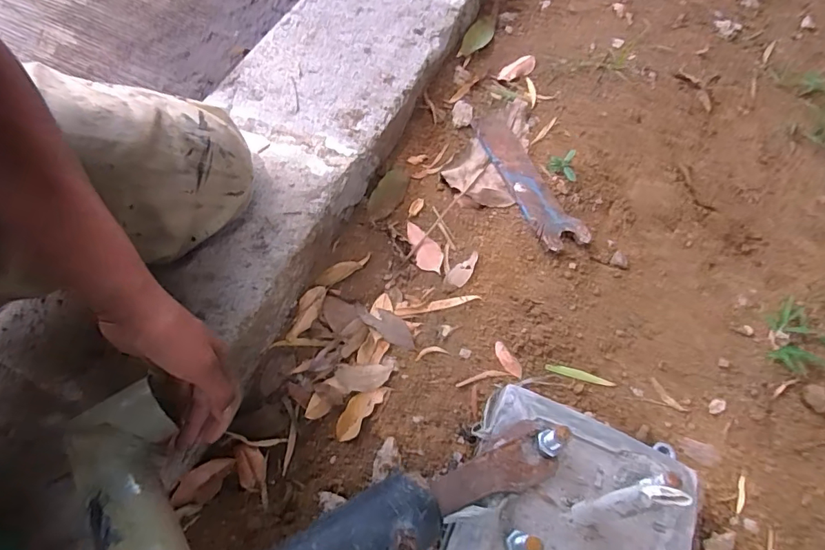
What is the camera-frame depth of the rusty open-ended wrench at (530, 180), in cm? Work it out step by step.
Opposite edges: (483, 113), (581, 245)
True size across the line of sight ≈ 23.9 cm
Size in pixels = √((581 − 483)² + (245 − 113)²) = 164 px
Focal length ≈ 490 px
Depth = focal length × true size / size in pixels = 490 × 23.9 / 164 = 71.4 cm
